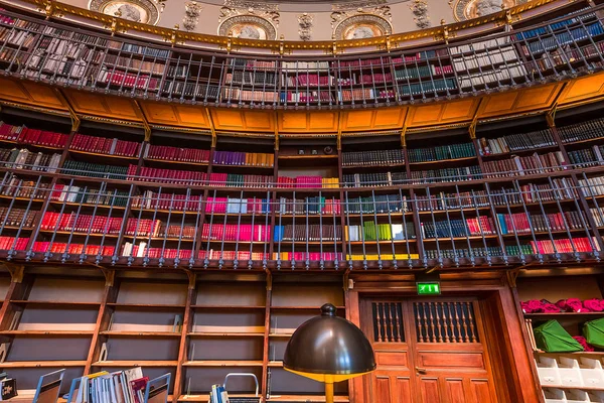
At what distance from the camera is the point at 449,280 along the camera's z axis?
3.31 metres

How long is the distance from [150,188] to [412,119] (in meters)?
3.72

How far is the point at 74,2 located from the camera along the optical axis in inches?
193

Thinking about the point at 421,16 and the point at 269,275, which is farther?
the point at 421,16

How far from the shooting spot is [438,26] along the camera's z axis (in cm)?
487

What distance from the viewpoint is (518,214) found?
3383 millimetres

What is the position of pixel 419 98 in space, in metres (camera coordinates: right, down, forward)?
(1.68, -1.48, 4.16)

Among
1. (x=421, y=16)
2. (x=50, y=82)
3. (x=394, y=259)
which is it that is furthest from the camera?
(x=421, y=16)

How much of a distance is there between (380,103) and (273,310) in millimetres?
3012

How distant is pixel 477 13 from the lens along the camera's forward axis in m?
5.07

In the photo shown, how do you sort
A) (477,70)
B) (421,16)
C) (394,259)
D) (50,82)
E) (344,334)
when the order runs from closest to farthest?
(344,334)
(394,259)
(50,82)
(477,70)
(421,16)

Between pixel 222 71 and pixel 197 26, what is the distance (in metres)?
1.66

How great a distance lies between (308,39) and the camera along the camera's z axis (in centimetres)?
548

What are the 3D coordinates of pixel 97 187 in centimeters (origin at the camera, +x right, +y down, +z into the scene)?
(-266, -18, 378)

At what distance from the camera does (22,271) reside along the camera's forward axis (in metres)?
3.22

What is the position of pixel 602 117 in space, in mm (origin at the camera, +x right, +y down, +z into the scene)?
(3998, -1118, 3875)

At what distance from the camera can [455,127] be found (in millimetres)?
4219

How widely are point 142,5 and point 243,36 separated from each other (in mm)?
1831

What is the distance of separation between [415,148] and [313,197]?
1.83 metres

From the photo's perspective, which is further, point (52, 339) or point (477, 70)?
point (477, 70)

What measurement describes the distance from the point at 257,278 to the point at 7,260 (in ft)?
8.17

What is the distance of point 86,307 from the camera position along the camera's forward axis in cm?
336

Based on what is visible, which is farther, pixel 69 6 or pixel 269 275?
pixel 69 6
